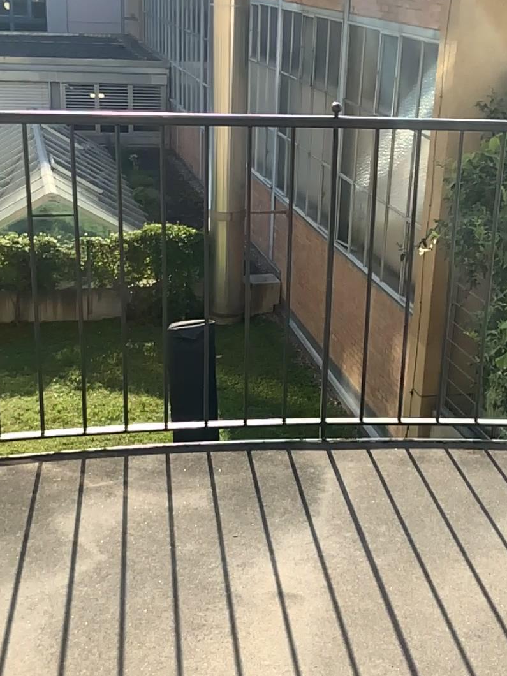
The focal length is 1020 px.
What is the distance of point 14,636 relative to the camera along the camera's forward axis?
7.49 feet

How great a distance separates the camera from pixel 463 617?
7.84ft

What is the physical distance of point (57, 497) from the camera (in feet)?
9.46

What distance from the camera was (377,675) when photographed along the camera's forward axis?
2192 millimetres

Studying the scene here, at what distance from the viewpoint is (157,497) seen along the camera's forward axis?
9.57ft

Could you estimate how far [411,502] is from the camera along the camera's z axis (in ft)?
9.59

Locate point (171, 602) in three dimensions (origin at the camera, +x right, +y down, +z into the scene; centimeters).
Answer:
(-19, 63, 243)

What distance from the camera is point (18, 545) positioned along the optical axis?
2.64 metres

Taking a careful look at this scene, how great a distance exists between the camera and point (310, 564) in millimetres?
2599

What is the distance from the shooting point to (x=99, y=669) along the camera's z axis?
2.19 metres
